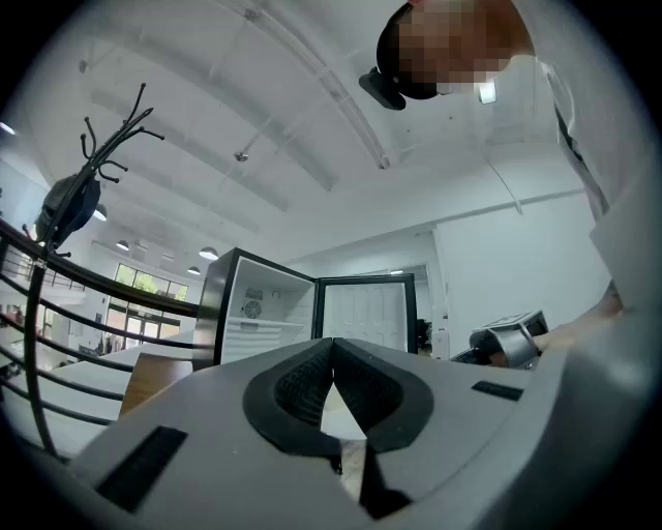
Range to the spot at pixel column 342, row 190? Answer in metres.
Answer: 3.20
Estimate the camera's range to the spot at pixel column 347, row 269. Answer in metres.
Answer: 4.11
Compute the depth of the open fridge at column 268, row 310 in camera coordinates. Answer in metres. Answer "missing" if you can't see it.
Answer: 0.83
